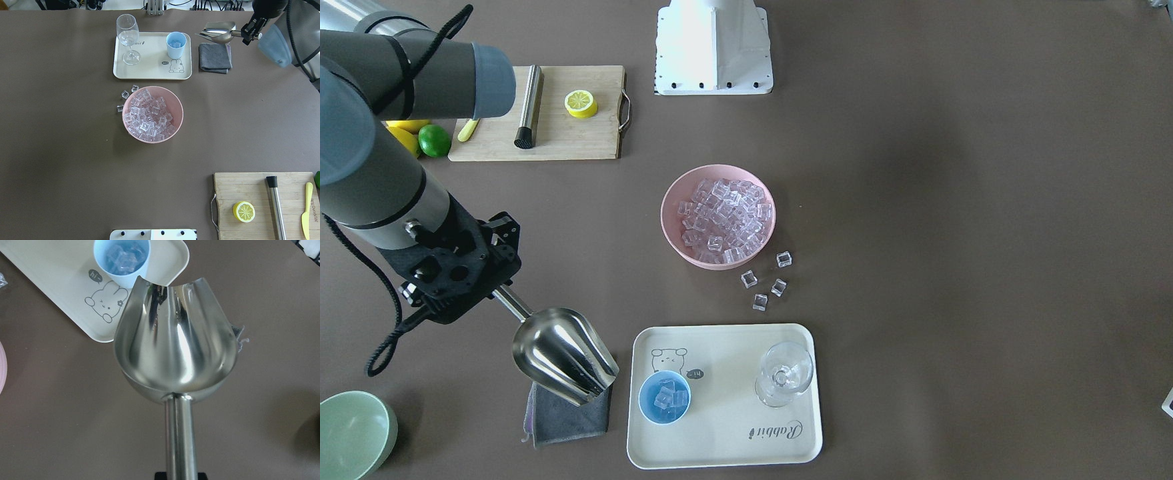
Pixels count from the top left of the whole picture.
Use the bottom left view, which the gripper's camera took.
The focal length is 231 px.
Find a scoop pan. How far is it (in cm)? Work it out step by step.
Location: (175, 339)
Endpoints: (116, 357), (216, 388)
Apparent span = sqrt((216 - 116)**2 + (388 - 357)**2) = 105 px
Real span ~ 6.4 cm
Distance = focal length * real span / apparent span = 231 * 6.4 / 105 = 14.1 cm
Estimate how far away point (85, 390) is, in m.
0.39
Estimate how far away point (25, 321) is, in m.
0.39
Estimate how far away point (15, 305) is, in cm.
38.7
